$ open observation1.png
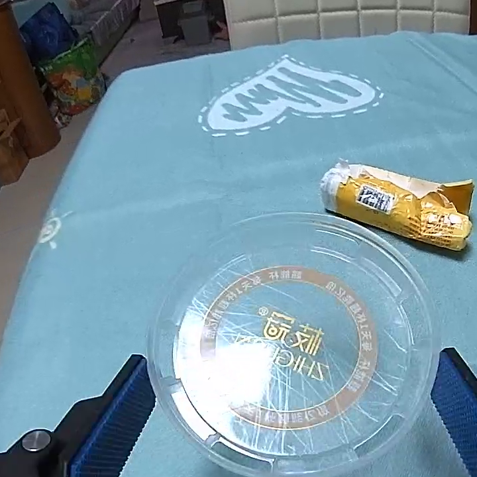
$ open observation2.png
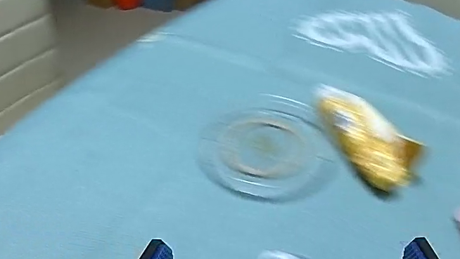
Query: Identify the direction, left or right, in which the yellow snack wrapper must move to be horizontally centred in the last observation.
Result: left
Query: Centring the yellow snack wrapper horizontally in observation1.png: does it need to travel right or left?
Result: left
